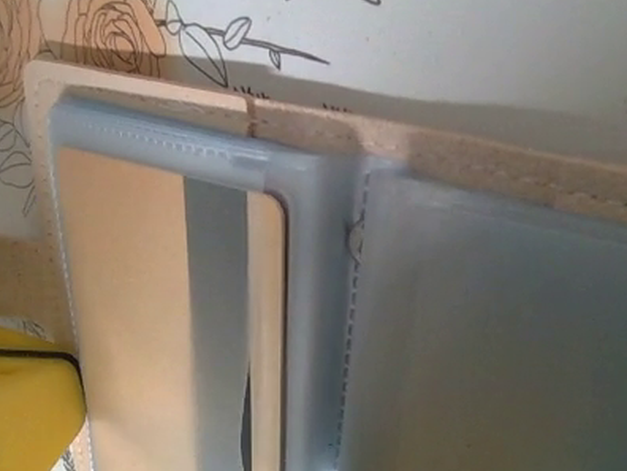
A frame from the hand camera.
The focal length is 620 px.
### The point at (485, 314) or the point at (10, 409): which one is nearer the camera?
the point at (485, 314)

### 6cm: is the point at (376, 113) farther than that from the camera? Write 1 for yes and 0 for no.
1

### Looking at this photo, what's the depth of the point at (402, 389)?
8.2cm

